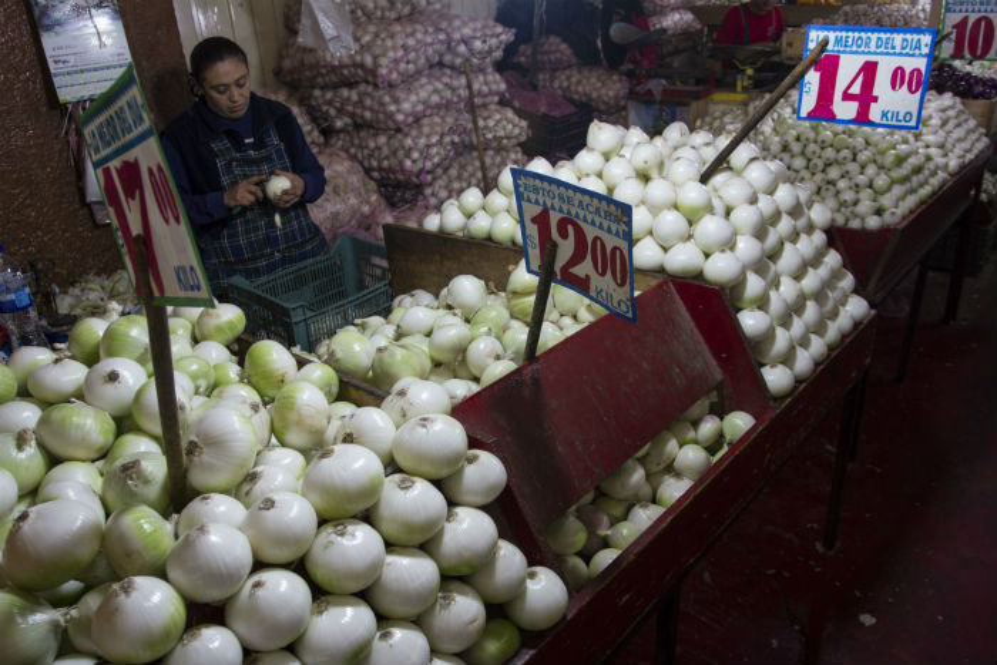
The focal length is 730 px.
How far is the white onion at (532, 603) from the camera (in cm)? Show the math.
Opposite edges: (557, 573), (522, 629)
Real span ~ 12.0 cm
Span in pixels = sqrt((557 - 522)**2 + (629 - 573)**2) = 66 px
Distance from the camera = focal length * real span / span in pixels = 730 * 12.0 / 66 = 132.7 cm
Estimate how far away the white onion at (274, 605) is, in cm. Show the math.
Opposite edges: (224, 609), (312, 609)
Real span ~ 12.7 cm
Span in pixels = 312 - 224 = 88 px
Distance from the camera = focal length * real span / span in pixels = 730 * 12.7 / 88 = 105.4 cm
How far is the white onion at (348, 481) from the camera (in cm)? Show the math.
Opposite edges: (301, 481), (384, 481)
Real span ~ 13.4 cm
Span in pixels = 384 - 301 = 83 px
Distance from the camera = focal length * real span / span in pixels = 730 * 13.4 / 83 = 117.9 cm
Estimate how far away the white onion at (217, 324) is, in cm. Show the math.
Opposite edges: (194, 324), (246, 324)
Real span ~ 13.1 cm
Span in pixels = 246 - 194 = 52 px
Distance from the camera = focal length * real span / span in pixels = 730 * 13.1 / 52 = 183.9 cm
